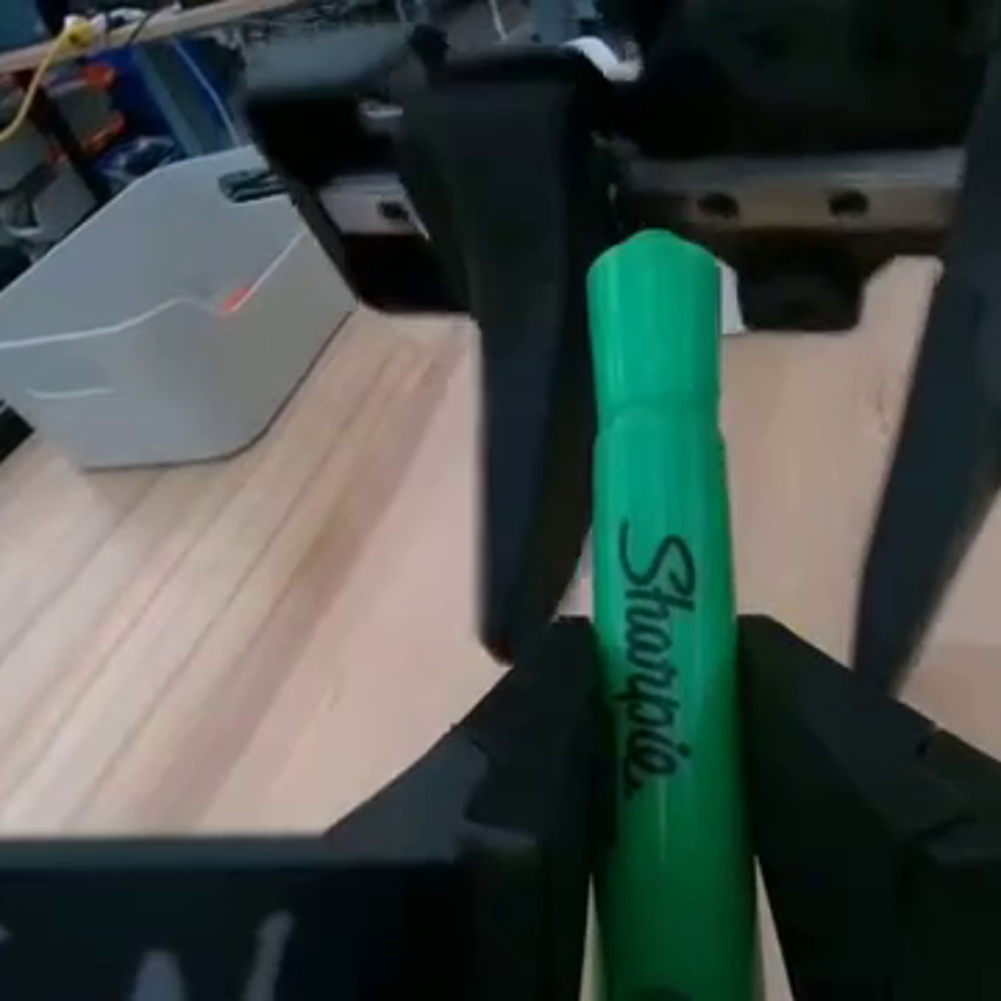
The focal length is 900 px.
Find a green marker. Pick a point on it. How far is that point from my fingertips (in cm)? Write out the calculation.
Where the fingertips would meet: pixel (671, 667), depth ≈ 11.0 cm
Green marker: pixel (677, 885), depth ≈ 8.7 cm
Ahead = object depth − fingertip depth = 8.7 − 11.0 = -2.3 cm
Right of the fingertips ≈ -0.1 cm
Down from the fingertips ≈ 1.7 cm
Straight-line distance = √(ahead² + right² + down²) = √((-2.3)² + (-0.1)² + 1.7²) = 2.9 cm
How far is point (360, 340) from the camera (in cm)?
48.8
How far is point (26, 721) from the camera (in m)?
0.338
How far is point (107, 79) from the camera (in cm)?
296.2
